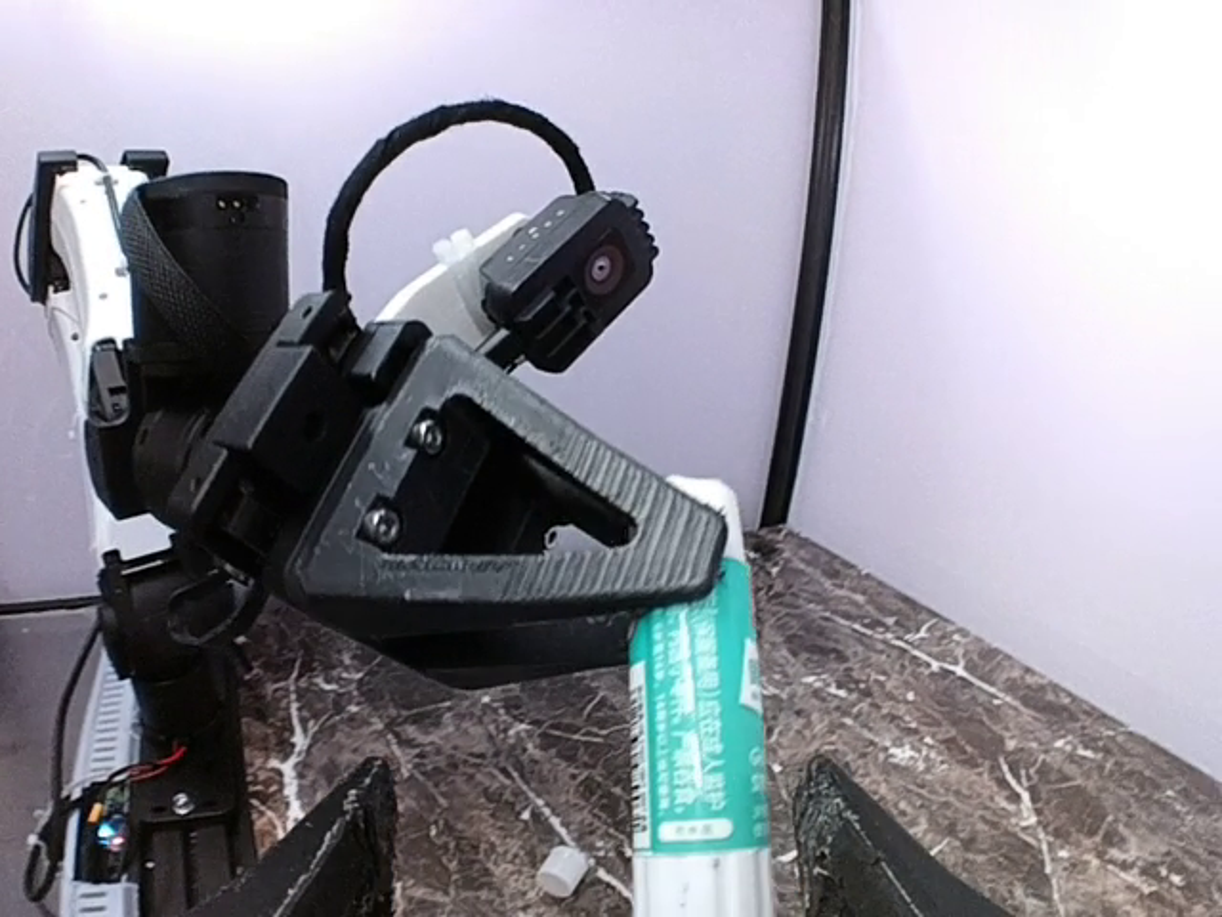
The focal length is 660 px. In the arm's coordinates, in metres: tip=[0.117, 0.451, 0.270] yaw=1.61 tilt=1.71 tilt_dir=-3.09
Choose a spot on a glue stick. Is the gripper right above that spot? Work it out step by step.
Glue stick: pixel (701, 845)
Where the gripper would land: below the picture
Offset right in the picture ~ 0.016 m
Offset up in the picture ~ -0.011 m (measured parallel to the ground, though from here the point appears above the landing spot)
Picture right, in the arm's axes = (cos(yaw), sin(yaw)) = (cos(1.61), sin(1.61)) = (-0.039, 0.999)
Picture up, in the arm's axes = (-sin(yaw), cos(yaw)) = (-0.999, -0.039)
Move = offset right * picture right + offset up * picture up = 0.016 * (-0.039, 0.999) + (-0.011) * (-0.999, -0.039) = (0.010, 0.016) m
Target = tip + move = (0.117, 0.451) + (0.010, 0.016) = (0.127, 0.467) m
Distance to move = sqrt(0.010**2 + 0.016**2) = 0.019 m
Lined up (within 0.02 m)? 0.019 < 0.02, so yes
